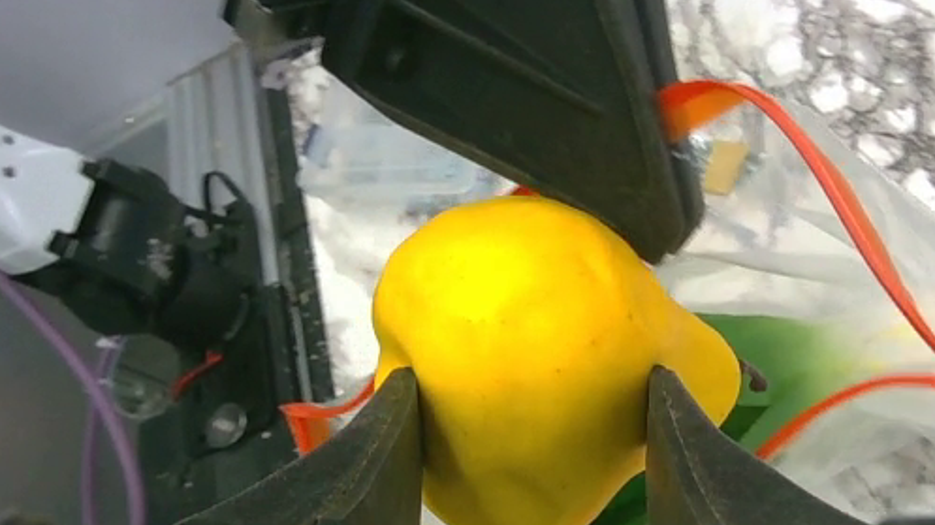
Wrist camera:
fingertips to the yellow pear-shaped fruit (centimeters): 2.0
